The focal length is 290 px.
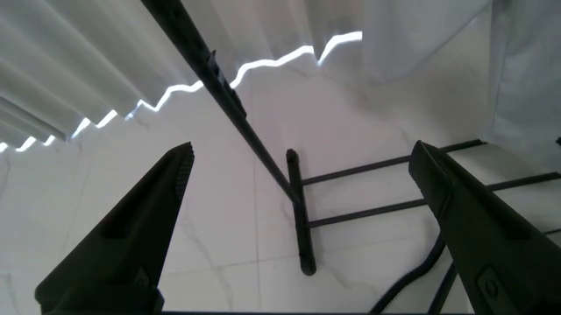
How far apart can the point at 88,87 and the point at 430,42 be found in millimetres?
1292

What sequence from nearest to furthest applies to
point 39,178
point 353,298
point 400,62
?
point 400,62
point 353,298
point 39,178

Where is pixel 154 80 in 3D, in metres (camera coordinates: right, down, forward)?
(-0.550, -0.347, 1.258)

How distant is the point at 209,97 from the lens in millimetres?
1251

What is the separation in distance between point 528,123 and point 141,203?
62.9 cm

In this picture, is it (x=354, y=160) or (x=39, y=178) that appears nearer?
(x=354, y=160)

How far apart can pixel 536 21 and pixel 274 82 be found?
0.894 metres

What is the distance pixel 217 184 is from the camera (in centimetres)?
102.6

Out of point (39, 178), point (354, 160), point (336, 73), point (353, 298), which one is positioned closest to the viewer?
point (353, 298)

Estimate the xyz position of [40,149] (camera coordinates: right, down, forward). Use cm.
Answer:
(-120.8, -5.0, 142.6)

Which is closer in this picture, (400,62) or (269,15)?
(400,62)

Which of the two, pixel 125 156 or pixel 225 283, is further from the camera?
pixel 125 156

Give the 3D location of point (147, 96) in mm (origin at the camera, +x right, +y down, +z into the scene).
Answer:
(-588, -280, 1272)

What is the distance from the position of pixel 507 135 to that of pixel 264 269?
26.54 inches

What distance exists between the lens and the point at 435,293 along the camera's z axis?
26.80 inches

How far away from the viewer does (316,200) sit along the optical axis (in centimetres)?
88.7

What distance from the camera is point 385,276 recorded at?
0.730 metres

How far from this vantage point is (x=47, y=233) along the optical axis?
1.144 metres

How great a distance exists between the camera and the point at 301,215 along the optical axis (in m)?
0.841

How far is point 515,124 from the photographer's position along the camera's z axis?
1.706 feet

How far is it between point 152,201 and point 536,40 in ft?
1.741

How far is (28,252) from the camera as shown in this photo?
44.33 inches

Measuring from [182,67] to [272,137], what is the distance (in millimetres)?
529
